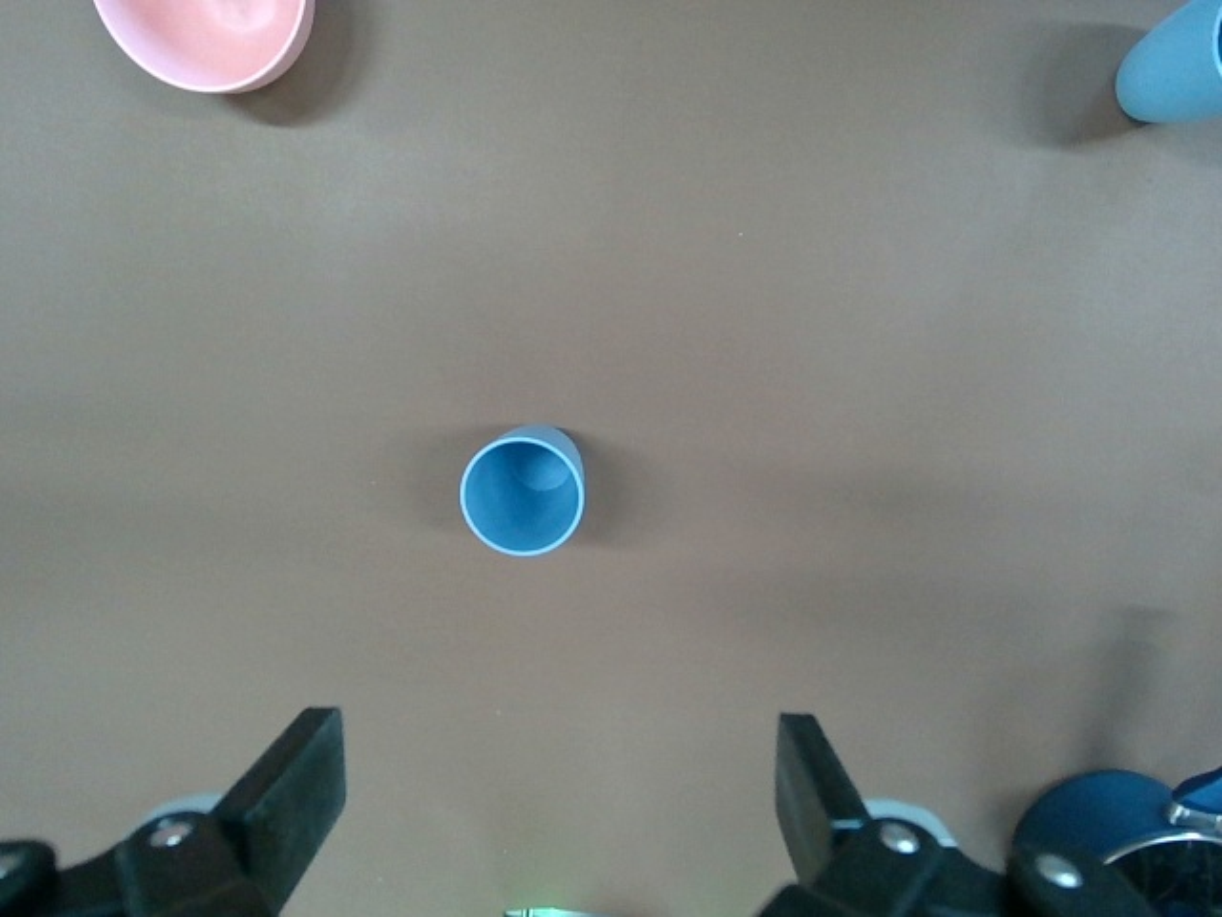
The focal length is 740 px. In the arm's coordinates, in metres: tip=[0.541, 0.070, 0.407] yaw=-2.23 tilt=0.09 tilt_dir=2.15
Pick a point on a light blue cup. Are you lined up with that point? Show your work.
Light blue cup: pixel (524, 482)
Where the gripper would land: (612, 429)
Error right in the image ≈ -0.069 m
Error up in the image ≈ -0.040 m
Image right, in the arm's axes = (cos(yaw), sin(yaw)) = (cos(-2.23), sin(-2.23)) = (-0.612, -0.790)
Image up, in the arm's axes = (-sin(yaw), cos(yaw)) = (0.790, -0.612)
Move = error right × image right + error up × image up = -0.069 × (-0.612, -0.790) + (-0.040) × (0.790, -0.612) = (0.011, 0.079) m
Target = tip + move = (0.541, 0.070) + (0.011, 0.079) = (0.552, 0.149) m
Length of the move = √(0.011² + 0.079²) = 0.080 m
Lined up (within 0.02 m)? 0.080 ≥ 0.02, so no
